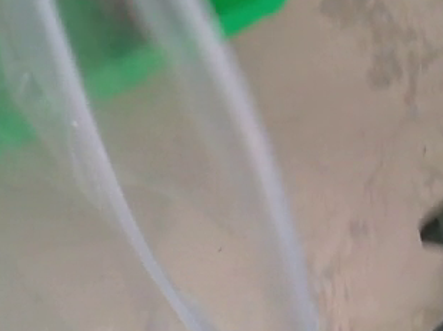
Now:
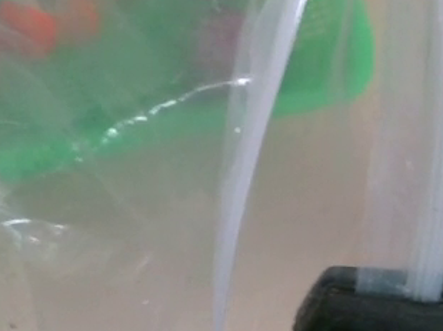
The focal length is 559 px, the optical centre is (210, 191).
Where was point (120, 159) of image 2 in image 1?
[39, 127]
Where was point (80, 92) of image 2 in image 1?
out of view
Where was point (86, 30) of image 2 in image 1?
out of view
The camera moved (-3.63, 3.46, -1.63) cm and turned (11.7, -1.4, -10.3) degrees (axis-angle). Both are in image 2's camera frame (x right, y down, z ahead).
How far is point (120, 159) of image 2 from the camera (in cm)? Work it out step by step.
Same point in image 1: (39, 127)
Lens distortion: small
Without the rotation = (39, 127) rotated by (-11.7, 1.4, 10.3) degrees = (59, 213)
Parallax in x = 59 − 120 = -61 px
Pixels from centre = 59 − 210 = -151 px
Depth = (focal length × move right − pixels from centre × move ahead) / parallax = (559 × (-3.63) − (-151) × (-1.63)) / (-61) = (-2029.17 − 246.13) / (-61) = -2275.3 / (-61) = 37.3 cm
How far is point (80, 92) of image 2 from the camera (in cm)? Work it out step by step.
Same point in image 1: out of view, so can't triangulate
Estimated depth ≈ 36.1 cm
